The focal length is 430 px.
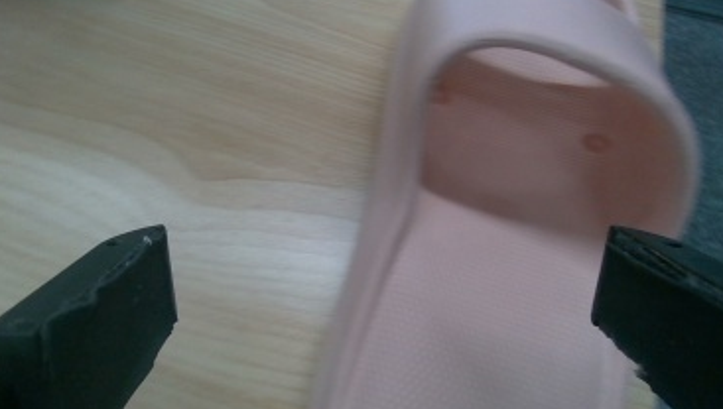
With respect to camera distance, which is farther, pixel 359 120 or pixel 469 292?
pixel 359 120

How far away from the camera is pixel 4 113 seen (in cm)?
18.9

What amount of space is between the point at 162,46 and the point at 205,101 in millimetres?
42

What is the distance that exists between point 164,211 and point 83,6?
0.428 ft

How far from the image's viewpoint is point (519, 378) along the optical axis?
152mm

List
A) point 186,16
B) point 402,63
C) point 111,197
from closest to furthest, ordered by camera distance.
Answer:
point 111,197
point 402,63
point 186,16

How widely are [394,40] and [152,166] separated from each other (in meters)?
0.131

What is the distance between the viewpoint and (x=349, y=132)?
19.5 cm

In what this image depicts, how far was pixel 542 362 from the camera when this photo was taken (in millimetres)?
154

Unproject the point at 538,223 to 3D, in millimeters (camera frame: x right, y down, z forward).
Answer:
(72, 8, 177)

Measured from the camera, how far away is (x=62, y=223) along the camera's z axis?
16.9cm

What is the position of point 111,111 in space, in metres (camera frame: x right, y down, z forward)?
(-0.115, -0.043, 0.193)

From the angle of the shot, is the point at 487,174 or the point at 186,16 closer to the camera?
the point at 487,174

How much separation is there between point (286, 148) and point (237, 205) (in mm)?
34

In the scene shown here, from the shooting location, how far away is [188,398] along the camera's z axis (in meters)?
0.147

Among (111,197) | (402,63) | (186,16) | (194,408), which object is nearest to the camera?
(194,408)

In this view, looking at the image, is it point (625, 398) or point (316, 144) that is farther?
point (316, 144)

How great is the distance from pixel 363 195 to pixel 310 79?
0.066m

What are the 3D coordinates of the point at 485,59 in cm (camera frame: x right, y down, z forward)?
(5.8, -6.8, 20.6)

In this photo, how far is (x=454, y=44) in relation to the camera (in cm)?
16.0

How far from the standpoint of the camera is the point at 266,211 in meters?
0.177

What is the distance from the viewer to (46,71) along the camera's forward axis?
7.85 inches

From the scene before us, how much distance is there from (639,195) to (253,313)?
0.159 metres
